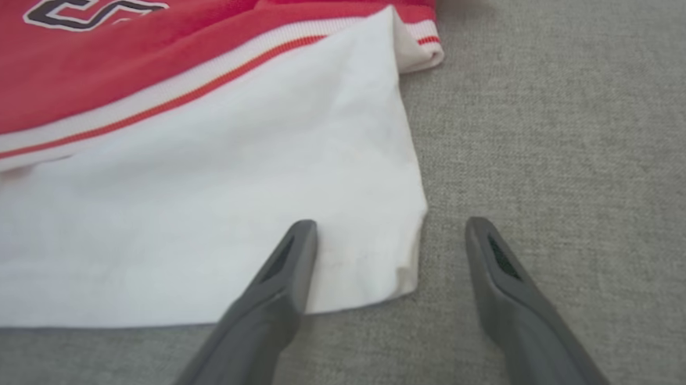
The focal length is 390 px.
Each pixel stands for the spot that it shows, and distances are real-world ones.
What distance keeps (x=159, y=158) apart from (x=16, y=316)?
6.0 centimetres

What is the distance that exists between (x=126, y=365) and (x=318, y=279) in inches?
2.09

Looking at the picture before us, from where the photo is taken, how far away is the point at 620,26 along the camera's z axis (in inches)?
5.52

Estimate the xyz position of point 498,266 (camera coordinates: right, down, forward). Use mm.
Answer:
(38, 18, 89)

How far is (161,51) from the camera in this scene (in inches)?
6.41

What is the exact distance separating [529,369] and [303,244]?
6.0 centimetres

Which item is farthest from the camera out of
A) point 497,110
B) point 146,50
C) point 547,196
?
point 146,50

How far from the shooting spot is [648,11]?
0.144 metres

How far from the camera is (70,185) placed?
0.445 feet

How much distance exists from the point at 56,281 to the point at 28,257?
1.3 cm

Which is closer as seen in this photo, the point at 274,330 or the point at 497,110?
the point at 274,330

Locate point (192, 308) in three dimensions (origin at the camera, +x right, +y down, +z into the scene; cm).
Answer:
(-4.0, 3.1, 10.7)

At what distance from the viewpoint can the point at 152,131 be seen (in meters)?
0.135

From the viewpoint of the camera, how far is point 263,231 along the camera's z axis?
115 mm

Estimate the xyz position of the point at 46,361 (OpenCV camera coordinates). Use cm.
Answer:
(-7.9, 4.6, 10.9)

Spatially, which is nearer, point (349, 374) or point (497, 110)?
point (349, 374)

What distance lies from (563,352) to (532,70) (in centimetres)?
10.7

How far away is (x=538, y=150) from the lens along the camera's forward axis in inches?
4.42

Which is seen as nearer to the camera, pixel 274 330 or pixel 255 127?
pixel 274 330

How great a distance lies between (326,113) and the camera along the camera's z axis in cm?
12.4

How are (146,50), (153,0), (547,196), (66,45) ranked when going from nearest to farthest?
(547,196), (146,50), (66,45), (153,0)

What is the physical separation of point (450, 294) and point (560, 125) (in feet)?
0.223

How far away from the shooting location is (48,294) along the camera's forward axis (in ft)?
0.391
